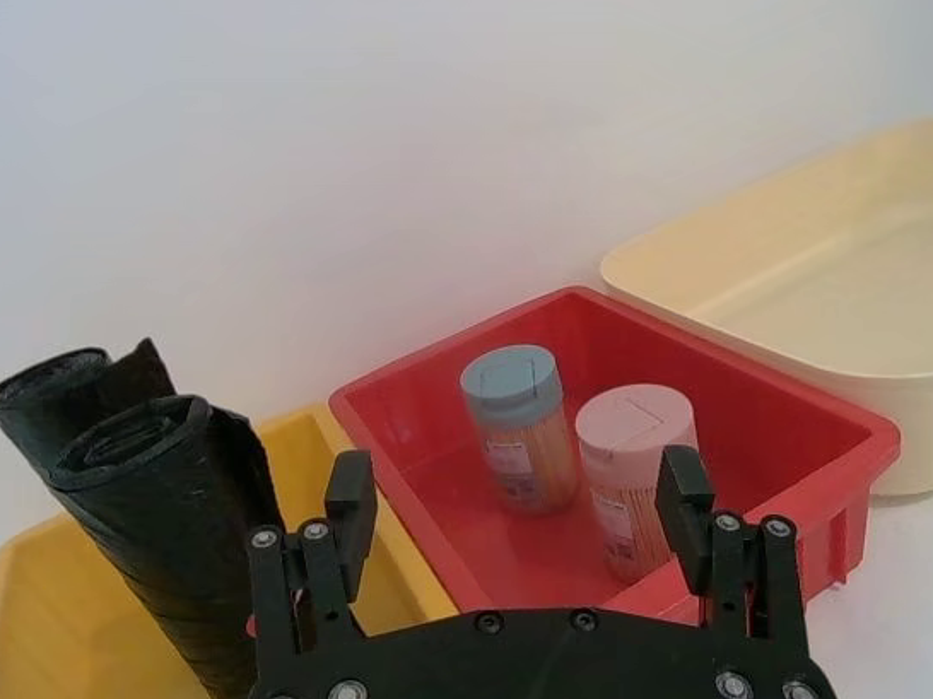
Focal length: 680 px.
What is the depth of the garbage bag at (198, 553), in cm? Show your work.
Physical size ≈ 5.0 cm
Opposite edges: (140, 597), (274, 497)
Apparent size = sqrt((274 - 140)^2 + (597 - 497)^2) = 167 px
Distance = focal length * physical size / apparent size = 680 * 5.0 / 167 = 20.4 cm
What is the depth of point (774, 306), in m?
0.495
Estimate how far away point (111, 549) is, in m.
0.196
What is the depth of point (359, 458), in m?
0.165
